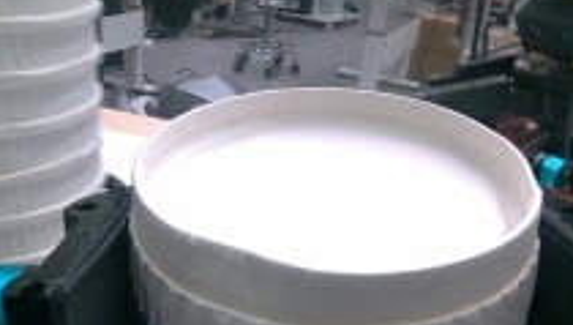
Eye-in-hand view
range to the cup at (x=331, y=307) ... 6.6 cm.
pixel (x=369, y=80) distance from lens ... 287.7 cm.
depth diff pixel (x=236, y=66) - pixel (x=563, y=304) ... 344.6 cm.
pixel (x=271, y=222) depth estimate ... 7.9 cm.
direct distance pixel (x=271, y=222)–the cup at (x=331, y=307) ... 1.7 cm.
